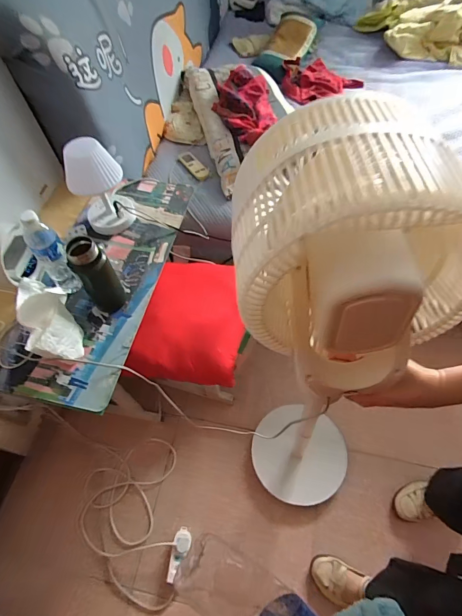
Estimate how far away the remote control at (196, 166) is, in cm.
123.4
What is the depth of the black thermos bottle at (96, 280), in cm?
74.6
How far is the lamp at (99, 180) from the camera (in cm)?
87.4
